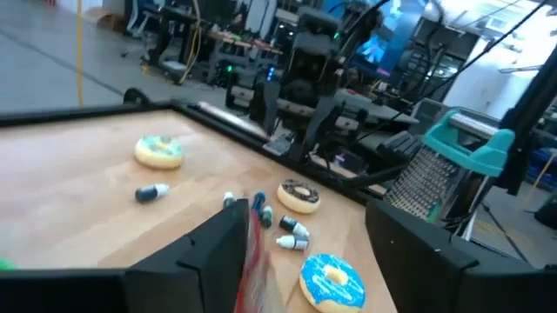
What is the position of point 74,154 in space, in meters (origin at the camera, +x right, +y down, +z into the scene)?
(-0.317, -0.008, 0.428)

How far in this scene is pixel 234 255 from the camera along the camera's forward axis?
8.5cm

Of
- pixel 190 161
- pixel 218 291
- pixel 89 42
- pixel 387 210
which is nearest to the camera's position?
pixel 218 291

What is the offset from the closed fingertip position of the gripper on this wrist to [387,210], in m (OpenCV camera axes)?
(0.025, -0.002, -0.017)

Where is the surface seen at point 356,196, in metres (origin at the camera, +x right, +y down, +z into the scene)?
(0.169, 0.082, 0.631)

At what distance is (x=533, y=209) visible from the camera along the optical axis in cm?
389.6

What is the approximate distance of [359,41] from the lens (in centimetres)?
62.3

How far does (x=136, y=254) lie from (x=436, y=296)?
0.319 m

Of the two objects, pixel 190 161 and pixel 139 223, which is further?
pixel 190 161

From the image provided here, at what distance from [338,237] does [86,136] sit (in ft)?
1.543

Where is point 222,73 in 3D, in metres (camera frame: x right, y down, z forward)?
(-0.969, -1.425, 4.667)

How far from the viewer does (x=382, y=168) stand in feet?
2.720

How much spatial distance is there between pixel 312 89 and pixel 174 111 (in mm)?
493

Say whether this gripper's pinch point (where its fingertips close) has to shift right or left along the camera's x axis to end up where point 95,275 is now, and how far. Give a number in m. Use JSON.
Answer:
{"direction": "left", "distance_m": 0.034}

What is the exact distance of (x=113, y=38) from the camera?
5054 mm

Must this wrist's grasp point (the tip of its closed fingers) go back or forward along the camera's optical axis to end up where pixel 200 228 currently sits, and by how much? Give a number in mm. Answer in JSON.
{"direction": "back", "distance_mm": 30}

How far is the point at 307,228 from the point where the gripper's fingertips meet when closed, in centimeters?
37.6

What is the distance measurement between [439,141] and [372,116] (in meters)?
0.582

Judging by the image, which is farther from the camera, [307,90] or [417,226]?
[307,90]

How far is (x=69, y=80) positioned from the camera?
2722 millimetres

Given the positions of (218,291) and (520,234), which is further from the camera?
(520,234)

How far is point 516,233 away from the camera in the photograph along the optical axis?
3080mm

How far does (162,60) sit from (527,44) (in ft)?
17.035

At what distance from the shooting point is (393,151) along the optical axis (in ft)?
2.587

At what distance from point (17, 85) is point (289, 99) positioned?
293.3cm

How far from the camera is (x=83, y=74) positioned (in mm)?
3041

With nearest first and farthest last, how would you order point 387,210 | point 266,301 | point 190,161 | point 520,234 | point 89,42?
point 387,210, point 266,301, point 190,161, point 520,234, point 89,42
